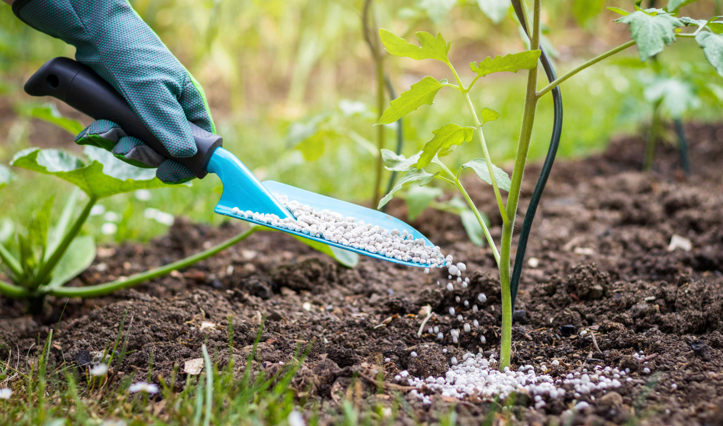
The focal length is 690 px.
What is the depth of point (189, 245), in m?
0.732
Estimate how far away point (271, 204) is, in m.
0.519
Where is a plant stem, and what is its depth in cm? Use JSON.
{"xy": [146, 273], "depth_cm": 59.0}
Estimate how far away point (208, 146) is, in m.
0.514
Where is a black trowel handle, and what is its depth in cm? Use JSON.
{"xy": [110, 107], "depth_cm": 50.4}
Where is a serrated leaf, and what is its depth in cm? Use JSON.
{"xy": [89, 173], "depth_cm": 55.2}
